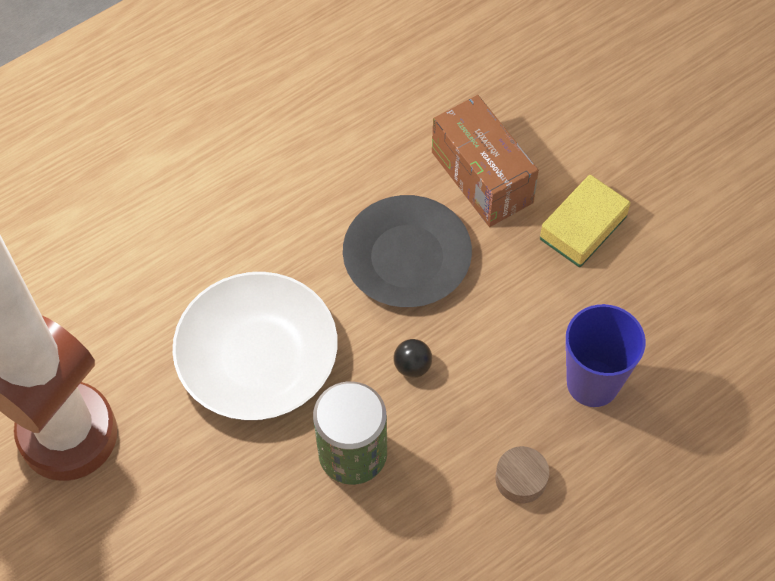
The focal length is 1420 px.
the bowl at column 255, row 346 width across: 0.18 m
the ball_width: 0.04 m
the sponge at column 584, row 220 aperture needed: 0.06 m
the sponge at column 584, row 220 len: 0.10 m
the cylinder at column 521, row 474 grasp width: 0.06 m
the sponge at column 584, row 220 camera distance: 1.62 m
